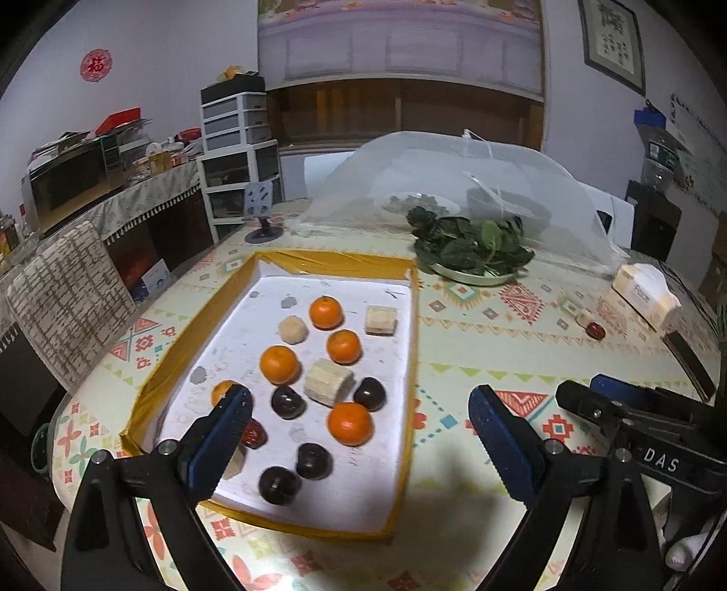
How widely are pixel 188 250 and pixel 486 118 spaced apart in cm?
195.7

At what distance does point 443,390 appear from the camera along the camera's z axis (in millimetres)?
245

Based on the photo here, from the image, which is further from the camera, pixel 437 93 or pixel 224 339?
pixel 437 93

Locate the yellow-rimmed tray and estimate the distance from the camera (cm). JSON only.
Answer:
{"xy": [317, 263], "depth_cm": 38.0}

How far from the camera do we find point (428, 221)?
415mm

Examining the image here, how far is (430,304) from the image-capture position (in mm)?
348

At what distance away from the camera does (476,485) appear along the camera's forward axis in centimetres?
17.0

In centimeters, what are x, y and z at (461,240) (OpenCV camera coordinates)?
(14.1, -9.5, 36.5)

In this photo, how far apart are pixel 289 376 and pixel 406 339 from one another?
128 mm

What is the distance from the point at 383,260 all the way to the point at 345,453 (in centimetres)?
24.4

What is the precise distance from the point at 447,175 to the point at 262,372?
51.2 cm

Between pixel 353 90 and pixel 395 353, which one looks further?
pixel 353 90

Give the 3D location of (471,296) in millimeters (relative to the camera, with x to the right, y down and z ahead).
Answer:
(151, -16, 361)

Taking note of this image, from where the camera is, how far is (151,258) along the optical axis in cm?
121.8

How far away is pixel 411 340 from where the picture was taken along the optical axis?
28.2cm

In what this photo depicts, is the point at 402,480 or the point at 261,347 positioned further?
the point at 261,347

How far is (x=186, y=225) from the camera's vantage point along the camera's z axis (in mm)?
1427

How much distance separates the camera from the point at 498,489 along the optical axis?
0.538ft
